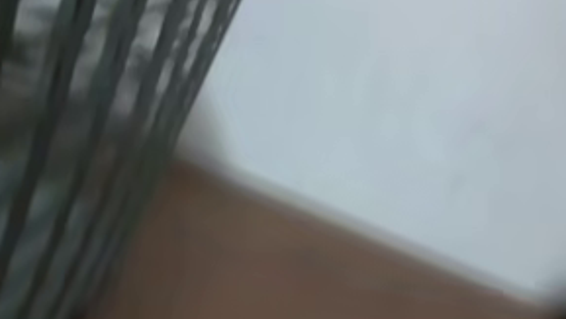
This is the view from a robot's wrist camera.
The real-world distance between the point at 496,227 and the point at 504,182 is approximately five centimetres.
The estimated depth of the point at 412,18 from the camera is fifty-eight centimetres.
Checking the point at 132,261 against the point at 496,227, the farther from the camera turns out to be the point at 496,227.
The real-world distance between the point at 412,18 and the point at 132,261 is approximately thirty-two centimetres.
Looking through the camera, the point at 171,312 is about forty-three centimetres away.
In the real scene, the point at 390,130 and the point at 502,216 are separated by fourteen centimetres, point to point.
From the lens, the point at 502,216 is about sixty-two centimetres away.
